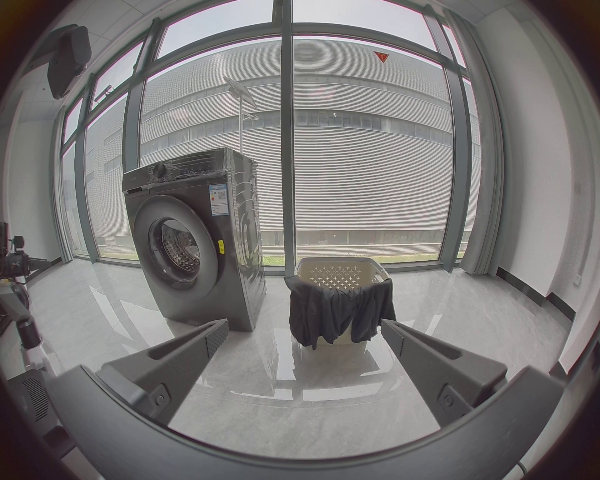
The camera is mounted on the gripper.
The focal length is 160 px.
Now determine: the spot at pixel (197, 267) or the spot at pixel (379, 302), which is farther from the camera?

spot at pixel (197, 267)

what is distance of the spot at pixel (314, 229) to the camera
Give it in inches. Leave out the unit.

48.7

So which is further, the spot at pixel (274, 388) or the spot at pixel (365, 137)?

spot at pixel (365, 137)

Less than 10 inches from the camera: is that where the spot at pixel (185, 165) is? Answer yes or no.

No

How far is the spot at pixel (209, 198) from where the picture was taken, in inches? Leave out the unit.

20.3

